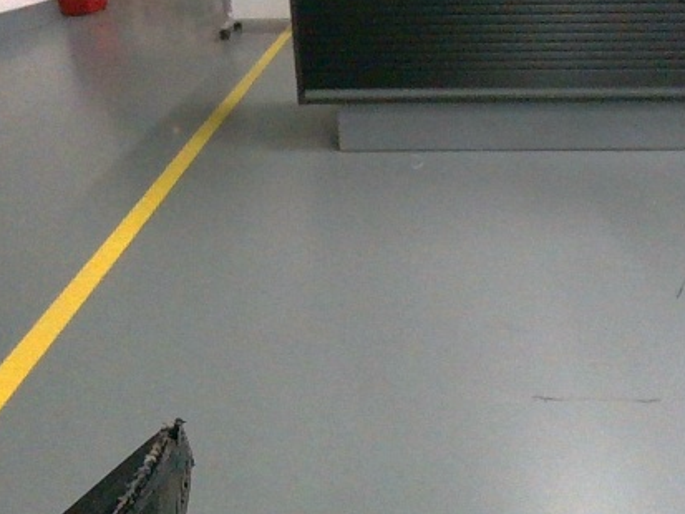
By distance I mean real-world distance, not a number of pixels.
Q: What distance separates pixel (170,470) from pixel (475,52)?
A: approx. 1.66 metres
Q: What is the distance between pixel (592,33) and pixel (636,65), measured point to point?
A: approx. 0.14 metres
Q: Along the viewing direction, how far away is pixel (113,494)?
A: approx. 0.08 metres
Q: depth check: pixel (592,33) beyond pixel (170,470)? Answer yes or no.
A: yes
